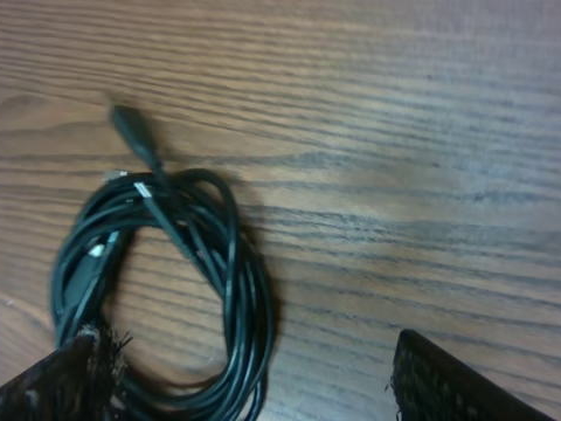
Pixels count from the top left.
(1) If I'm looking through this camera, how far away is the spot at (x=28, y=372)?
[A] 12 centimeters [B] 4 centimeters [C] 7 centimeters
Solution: [C]
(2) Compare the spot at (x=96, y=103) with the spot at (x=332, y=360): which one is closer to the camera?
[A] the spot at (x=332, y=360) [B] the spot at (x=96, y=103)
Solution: [A]
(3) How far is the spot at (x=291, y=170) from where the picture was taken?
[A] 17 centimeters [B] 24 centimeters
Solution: [A]
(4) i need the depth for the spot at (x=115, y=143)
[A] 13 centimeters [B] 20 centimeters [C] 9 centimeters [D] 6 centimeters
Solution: [B]
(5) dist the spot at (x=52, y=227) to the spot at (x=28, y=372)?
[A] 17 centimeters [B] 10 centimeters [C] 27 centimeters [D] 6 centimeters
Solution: [A]
